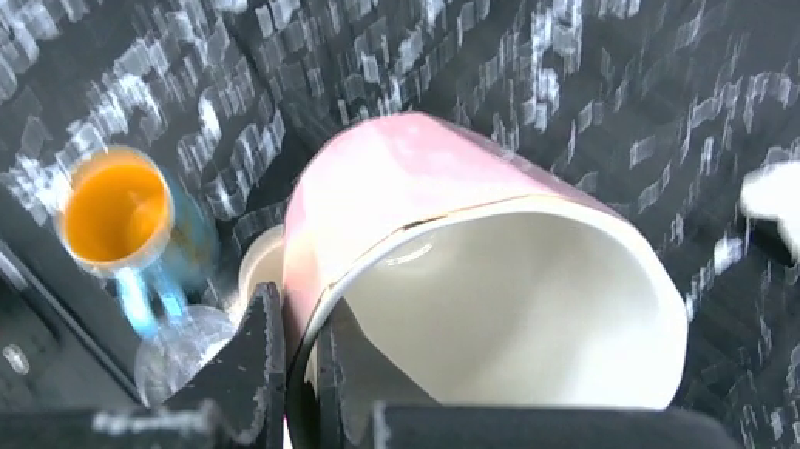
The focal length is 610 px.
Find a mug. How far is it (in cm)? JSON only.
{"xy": [128, 222], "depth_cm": 49.3}
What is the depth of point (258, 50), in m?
0.576
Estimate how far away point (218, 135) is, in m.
0.558
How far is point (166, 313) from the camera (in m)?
0.463
